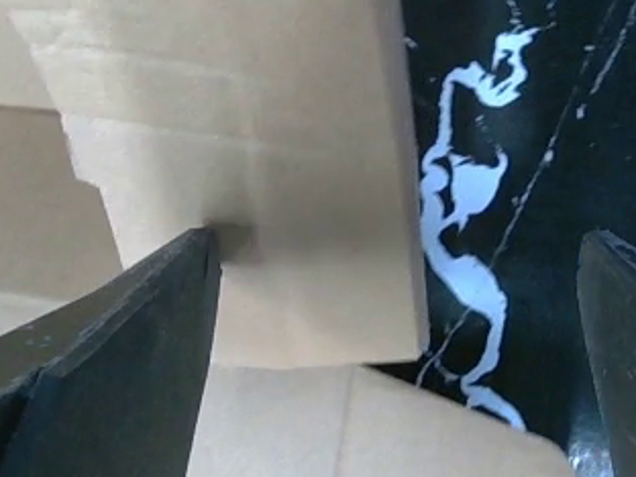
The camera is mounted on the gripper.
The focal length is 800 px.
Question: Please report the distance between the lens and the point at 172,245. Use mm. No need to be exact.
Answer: ~140 mm.

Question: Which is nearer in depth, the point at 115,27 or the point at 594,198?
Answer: The point at 115,27.

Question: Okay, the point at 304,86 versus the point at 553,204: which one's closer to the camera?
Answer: The point at 304,86.

